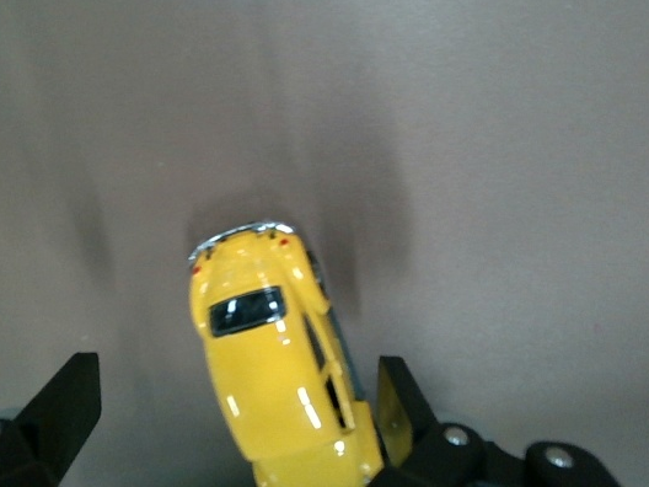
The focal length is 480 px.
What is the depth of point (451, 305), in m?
0.17
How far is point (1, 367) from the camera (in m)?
0.20
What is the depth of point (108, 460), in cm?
20.1
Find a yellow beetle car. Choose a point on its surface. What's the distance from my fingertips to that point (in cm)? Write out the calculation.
Where the fingertips would meet: at (243, 367), depth: about 16.4 cm
Yellow beetle car: at (300, 422), depth: about 14.7 cm
Forward = object depth - fingertip depth = 14.7 - 16.4 = -1.7 cm
Right of the fingertips: about 1.9 cm
Down from the fingertips: about 1.1 cm
Straight-line distance = sqrt(forward^2 + right^2 + down^2) = sqrt((-1.7)^2 + 1.9^2 + 1.1^2) = 2.8 cm
